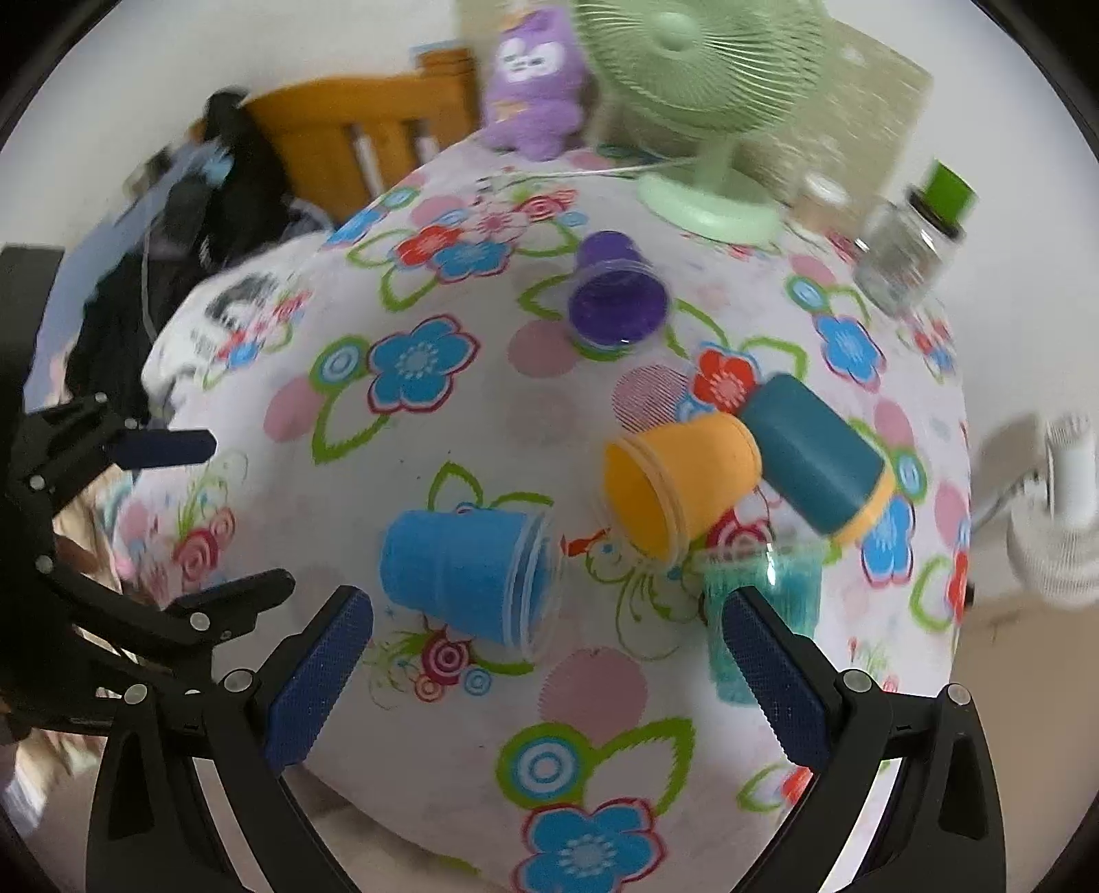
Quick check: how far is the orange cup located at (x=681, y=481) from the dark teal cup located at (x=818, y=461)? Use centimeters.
10.2 centimeters
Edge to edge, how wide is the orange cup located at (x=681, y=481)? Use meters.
0.058 meters
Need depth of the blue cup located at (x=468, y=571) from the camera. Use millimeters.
174 millimeters
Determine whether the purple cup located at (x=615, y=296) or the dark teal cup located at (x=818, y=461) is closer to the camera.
the dark teal cup
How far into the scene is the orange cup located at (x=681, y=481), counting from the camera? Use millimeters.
183 millimeters
